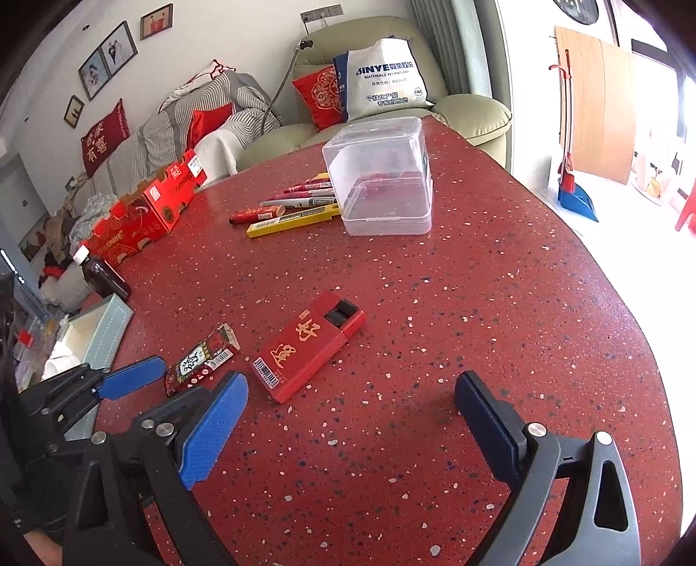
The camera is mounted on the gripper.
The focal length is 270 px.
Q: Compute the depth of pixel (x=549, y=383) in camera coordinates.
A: 10.0cm
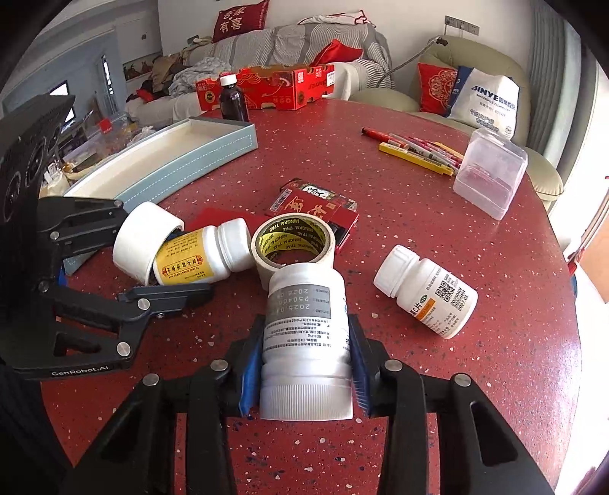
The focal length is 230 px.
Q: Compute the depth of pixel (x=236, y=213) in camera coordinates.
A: 18.1cm
